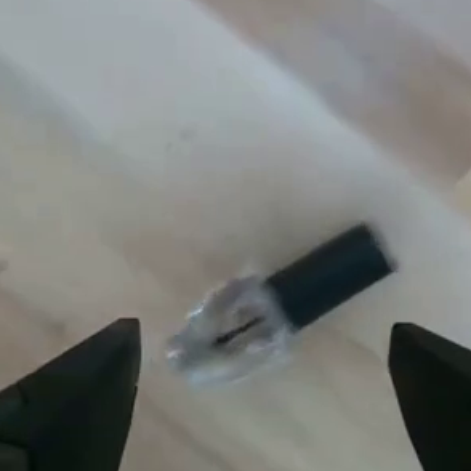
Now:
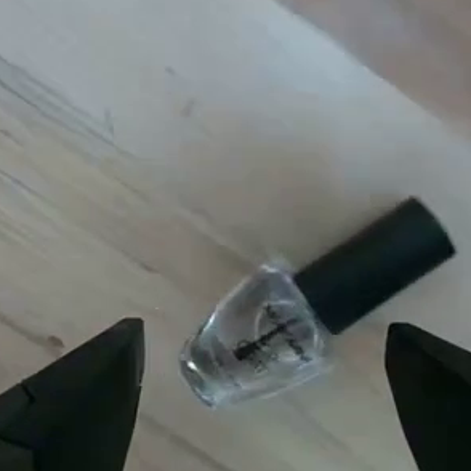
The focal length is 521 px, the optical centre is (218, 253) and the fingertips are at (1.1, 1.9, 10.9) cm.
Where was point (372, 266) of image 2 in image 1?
[328, 275]
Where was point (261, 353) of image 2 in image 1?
[233, 344]
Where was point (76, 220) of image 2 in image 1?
[84, 223]
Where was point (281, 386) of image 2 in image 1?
[248, 372]
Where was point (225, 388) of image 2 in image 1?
[200, 373]
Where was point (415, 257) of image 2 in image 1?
[363, 271]
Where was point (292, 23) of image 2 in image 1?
[273, 71]
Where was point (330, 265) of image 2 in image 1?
[294, 273]
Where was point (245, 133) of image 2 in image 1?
[231, 159]
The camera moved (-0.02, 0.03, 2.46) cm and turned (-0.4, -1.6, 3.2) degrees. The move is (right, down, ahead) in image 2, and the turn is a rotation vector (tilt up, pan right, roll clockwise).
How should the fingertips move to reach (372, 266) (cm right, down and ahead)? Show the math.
In image 1: (328, 275)
Lens distortion: small
With the camera's turn undone = (328, 275) rotated by (0.4, 1.6, -3.2) degrees = (344, 265)
Disparity in x = 344 - 372 = -28 px
Pixels from centre = 344 - 218 = 126 px
Depth = (focal length * move right - pixels from centre * move ahead) / disparity = (521 * (-0.02) - 126 * 2.46) / (-28) = (-10.42 - 309.96) / (-28) = -320.38 / (-28) = 11.4 cm
Right of the camera = (x - centre x) * depth / focal length = (372 - 218) * 11.4 / 521 = 3.4 cm
Down from the camera = (y - centre y) * depth / focal length = (266 - 253) * 11.4 / 521 = 0.3 cm
Offset = (right, down, depth) - fingertips = (3.4, 0.3, 11.4) - (1.1, 1.9, 10.9) = (2.3, -1.6, 0.5) cm
Between the fingers? maybe
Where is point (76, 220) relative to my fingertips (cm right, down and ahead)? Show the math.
In image 1: (84, 223)
Lens distortion: small
With the camera's turn undone = (84, 223) rotated by (0.4, 1.6, -3.2) degrees = (98, 227)
Disparity in x = 98 - 76 = 22 px
Pixels from centre = 98 - 218 = -120 px
Depth = (focal length * move right - pixels from centre * move ahead) / disparity = (521 * (-0.02) - (-120) * 2.46) / 22 = (-10.42 - (-295.2)) / 22 = 284.78 / 22 = 12.9 cm
Right of the camera = (x - centre x) * depth / focal length = (76 - 218) * 12.9 / 521 = -3.5 cm
Down from the camera = (y - centre y) * depth / focal length = (220 - 253) * 12.9 / 521 = -0.8 cm
Offset = (right, down, depth) - fingertips = (-3.5, -0.8, 12.9) - (1.1, 1.9, 10.9) = (-4.6, -2.7, 2.0) cm
Between the fingers? no
